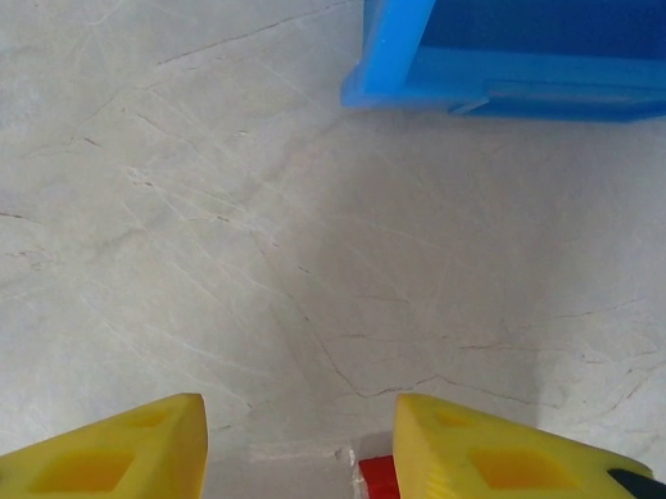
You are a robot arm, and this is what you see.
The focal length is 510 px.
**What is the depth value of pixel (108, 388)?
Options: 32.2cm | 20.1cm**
20.1cm

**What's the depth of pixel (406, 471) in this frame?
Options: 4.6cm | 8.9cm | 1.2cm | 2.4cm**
8.9cm

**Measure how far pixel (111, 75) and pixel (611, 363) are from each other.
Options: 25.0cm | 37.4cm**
25.0cm

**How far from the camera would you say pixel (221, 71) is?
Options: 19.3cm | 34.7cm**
19.3cm

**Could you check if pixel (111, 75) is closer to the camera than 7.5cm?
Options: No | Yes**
No

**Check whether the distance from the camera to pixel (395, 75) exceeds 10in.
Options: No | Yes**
No

